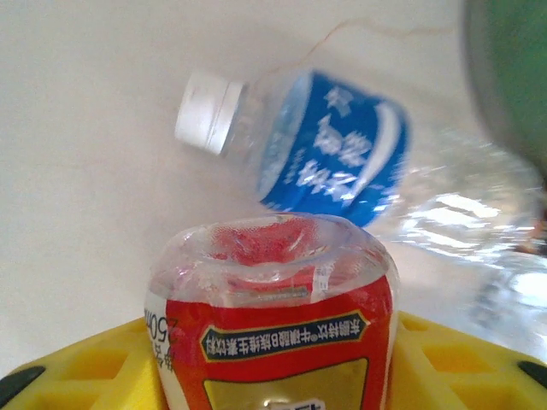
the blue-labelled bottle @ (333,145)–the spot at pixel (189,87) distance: 88 mm
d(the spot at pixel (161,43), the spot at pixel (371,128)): 113 mm
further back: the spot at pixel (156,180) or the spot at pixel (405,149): the spot at pixel (156,180)
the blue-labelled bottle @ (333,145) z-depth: 122 mm
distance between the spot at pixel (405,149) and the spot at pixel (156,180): 117 mm
